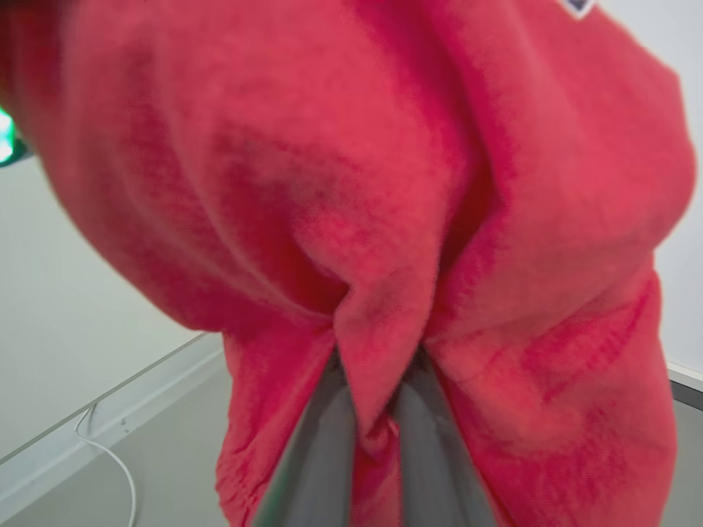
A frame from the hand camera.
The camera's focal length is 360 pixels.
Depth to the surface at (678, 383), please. 0.536 m.
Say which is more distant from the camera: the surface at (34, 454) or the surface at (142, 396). The surface at (142, 396).
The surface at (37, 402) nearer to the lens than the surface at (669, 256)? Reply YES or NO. NO.
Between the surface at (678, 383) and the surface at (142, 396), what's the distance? 0.945 m.
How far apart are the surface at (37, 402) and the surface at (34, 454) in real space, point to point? 0.077 m.
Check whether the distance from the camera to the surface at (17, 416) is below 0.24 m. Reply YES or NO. NO.
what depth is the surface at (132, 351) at 0.645 m.
